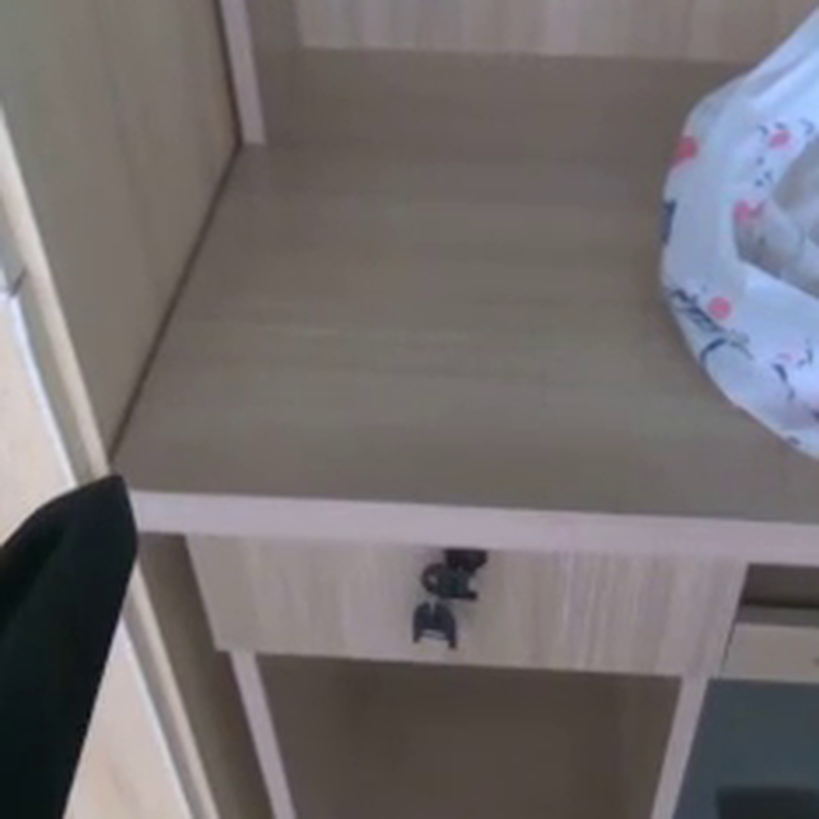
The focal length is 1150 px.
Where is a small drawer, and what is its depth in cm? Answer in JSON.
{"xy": [575, 610], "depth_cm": 61.8}
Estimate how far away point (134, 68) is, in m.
0.56
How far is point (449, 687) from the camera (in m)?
1.13
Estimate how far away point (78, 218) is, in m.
0.51
